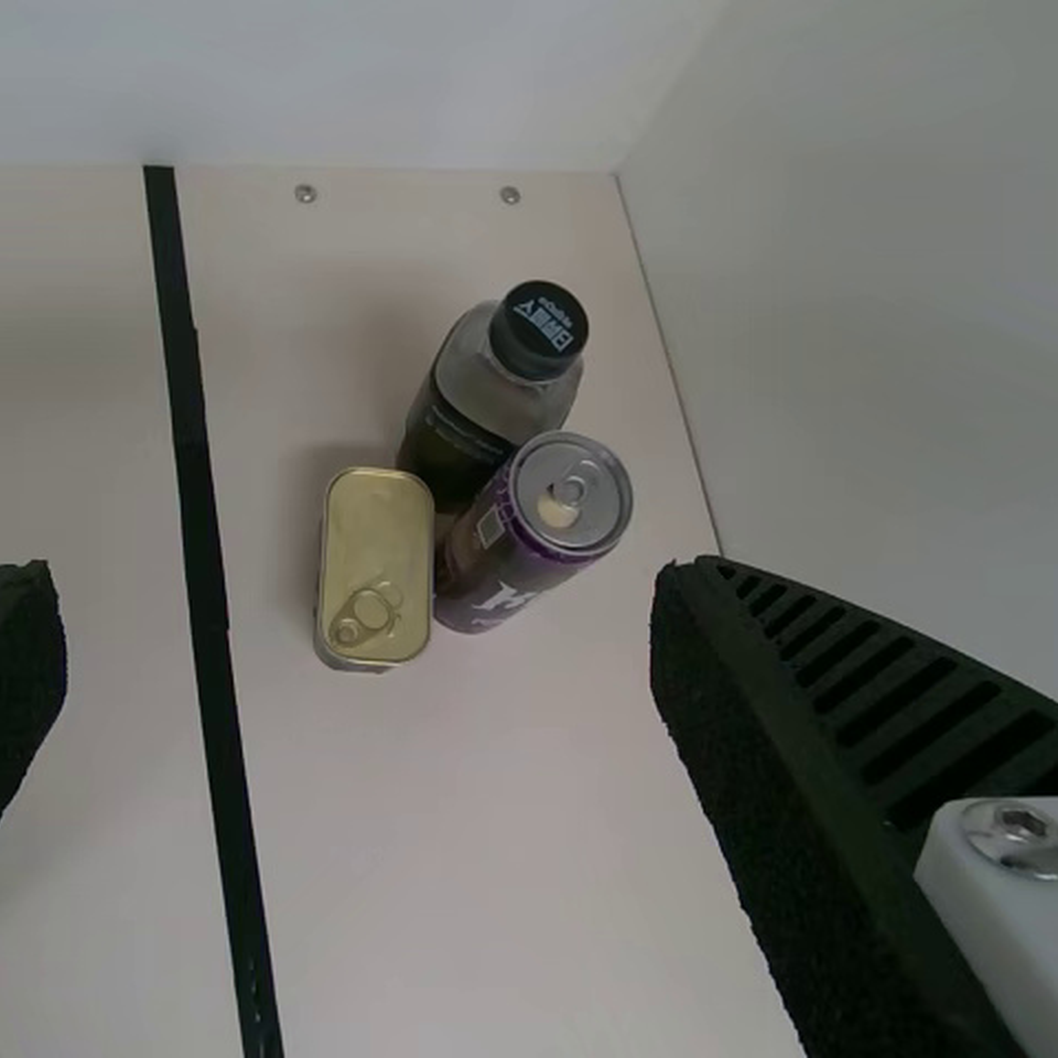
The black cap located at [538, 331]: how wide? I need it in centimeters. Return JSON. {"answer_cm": 3.7}
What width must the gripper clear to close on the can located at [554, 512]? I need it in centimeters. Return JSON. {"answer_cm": 5.2}
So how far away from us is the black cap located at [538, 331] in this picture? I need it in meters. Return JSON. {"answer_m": 0.360}
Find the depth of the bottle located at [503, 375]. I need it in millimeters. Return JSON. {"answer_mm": 377}
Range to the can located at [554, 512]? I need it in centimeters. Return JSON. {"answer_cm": 35.2}
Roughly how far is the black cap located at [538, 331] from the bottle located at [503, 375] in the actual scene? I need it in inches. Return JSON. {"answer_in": 1.0}
